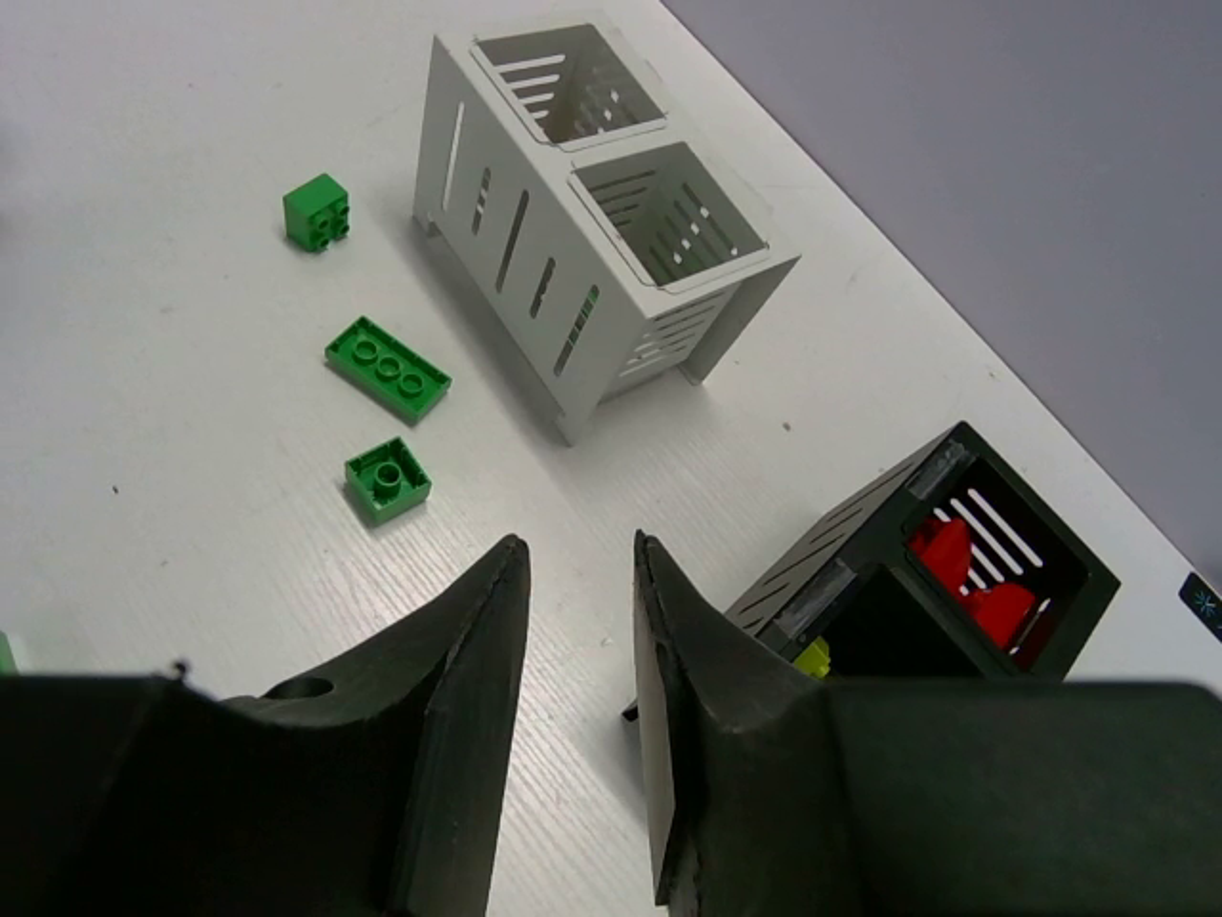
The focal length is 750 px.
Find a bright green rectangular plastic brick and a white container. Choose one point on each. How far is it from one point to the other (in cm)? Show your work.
Bright green rectangular plastic brick: at (367, 354), depth ≈ 42.3 cm
White container: at (621, 253), depth ≈ 34.3 cm
Difference in the image plane ≈ 14.7 cm
Depth difference = 42.3 - 34.3 = 8.0 cm
Total distance = √(difference in the image plane² + depth difference²) = √(14.7² + 8.0²) = 16.7 cm
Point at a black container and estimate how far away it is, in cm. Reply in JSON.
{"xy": [850, 587], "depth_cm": 30.5}
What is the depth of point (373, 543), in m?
0.385
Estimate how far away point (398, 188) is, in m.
0.486
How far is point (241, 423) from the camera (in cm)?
39.1
